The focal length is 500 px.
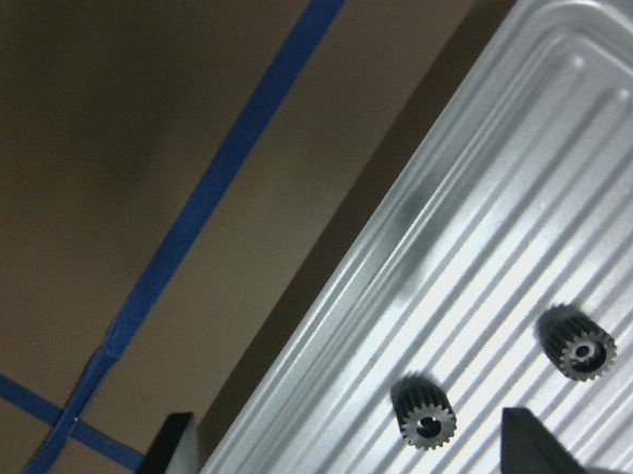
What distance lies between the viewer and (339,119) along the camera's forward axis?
0.565 ft

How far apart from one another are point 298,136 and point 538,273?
9.9cm

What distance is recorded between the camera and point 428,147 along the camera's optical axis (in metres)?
0.171

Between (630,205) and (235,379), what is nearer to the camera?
(630,205)

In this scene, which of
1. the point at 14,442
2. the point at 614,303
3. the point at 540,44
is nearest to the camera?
the point at 540,44

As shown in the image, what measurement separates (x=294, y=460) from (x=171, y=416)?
0.082 metres

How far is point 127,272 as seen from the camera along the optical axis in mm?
189

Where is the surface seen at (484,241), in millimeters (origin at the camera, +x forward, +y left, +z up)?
(180, -60, -2)

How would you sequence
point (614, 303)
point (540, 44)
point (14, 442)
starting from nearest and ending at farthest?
point (540, 44) → point (614, 303) → point (14, 442)

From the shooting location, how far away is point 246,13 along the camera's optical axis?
165 millimetres

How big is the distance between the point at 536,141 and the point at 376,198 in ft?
0.186

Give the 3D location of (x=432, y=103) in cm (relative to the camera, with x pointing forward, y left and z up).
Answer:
(17.0, -3.9, 4.5)

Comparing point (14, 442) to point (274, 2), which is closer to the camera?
point (274, 2)

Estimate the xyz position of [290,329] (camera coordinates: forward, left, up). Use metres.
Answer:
(0.192, 0.010, -0.035)

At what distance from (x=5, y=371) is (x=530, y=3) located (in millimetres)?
233

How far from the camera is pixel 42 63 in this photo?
17.1 cm

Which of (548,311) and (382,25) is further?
(548,311)

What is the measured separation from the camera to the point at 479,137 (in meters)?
0.171

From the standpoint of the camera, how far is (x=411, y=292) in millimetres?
185

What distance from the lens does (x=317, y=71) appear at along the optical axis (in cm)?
16.9

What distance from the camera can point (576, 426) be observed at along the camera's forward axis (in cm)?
19.7

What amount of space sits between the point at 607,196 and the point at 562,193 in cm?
1.6

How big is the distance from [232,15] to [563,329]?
15.9 centimetres
